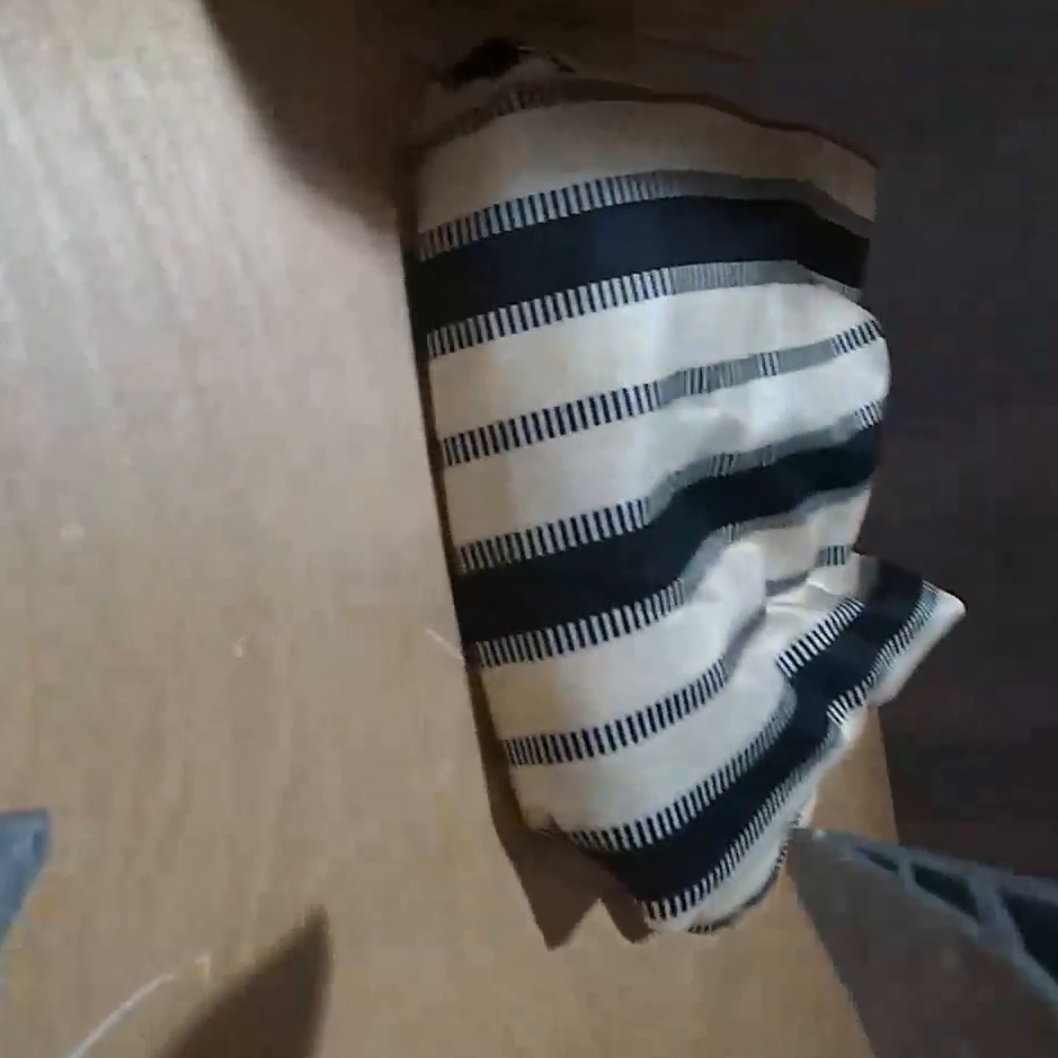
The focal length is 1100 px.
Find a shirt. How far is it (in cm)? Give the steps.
Location: (649, 490)
Endpoints: (599, 63), (765, 895)
Span in the image = √((765 − 599)² + (895 − 63)²) = 848 px
Physical span ≈ 17.7 cm
Distance from the camera = focal length × physical span ÷ span in the image = 1100 × 17.7 ÷ 848 = 23.0 cm
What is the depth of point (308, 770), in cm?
17.1
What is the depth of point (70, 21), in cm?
14.5
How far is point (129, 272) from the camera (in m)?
0.150
